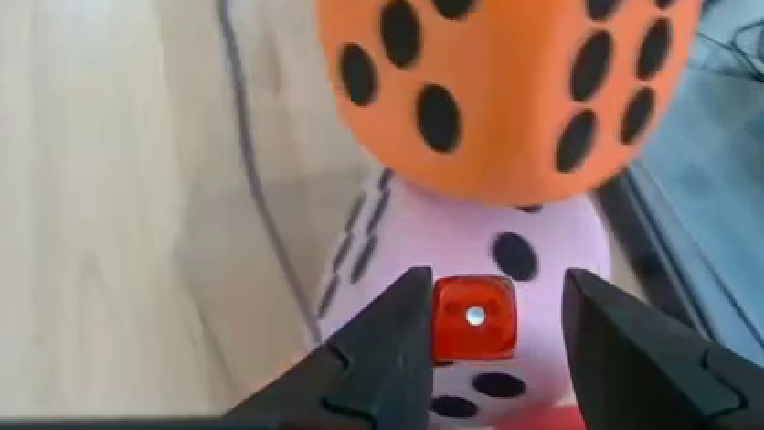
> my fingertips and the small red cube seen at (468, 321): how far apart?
0.012 m.
